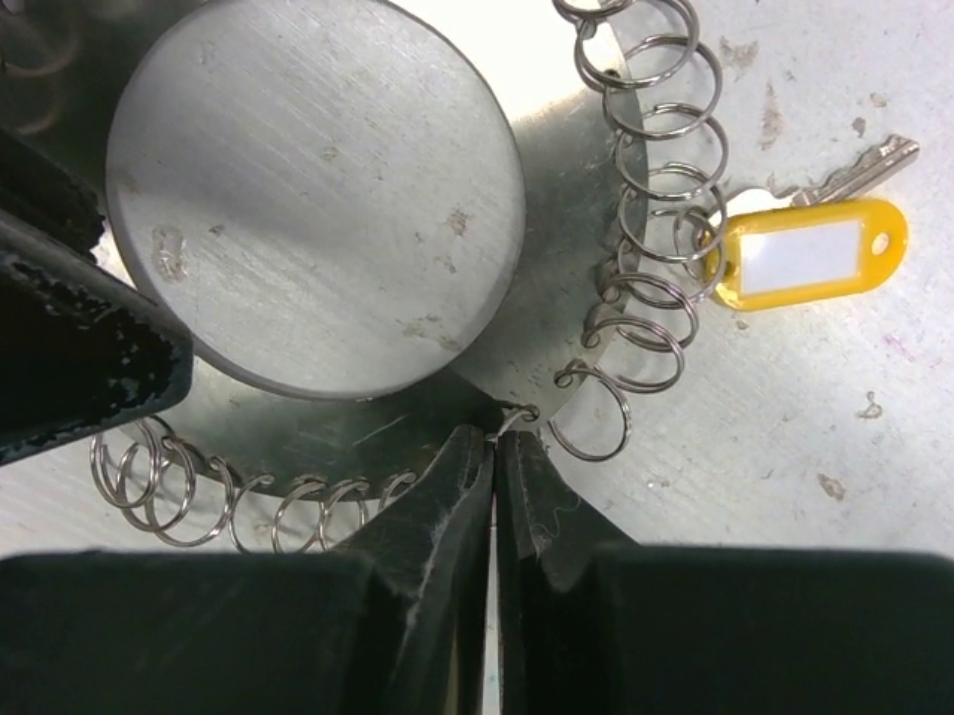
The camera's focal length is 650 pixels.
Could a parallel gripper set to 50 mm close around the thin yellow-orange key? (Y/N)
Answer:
Y
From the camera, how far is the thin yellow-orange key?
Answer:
148 mm
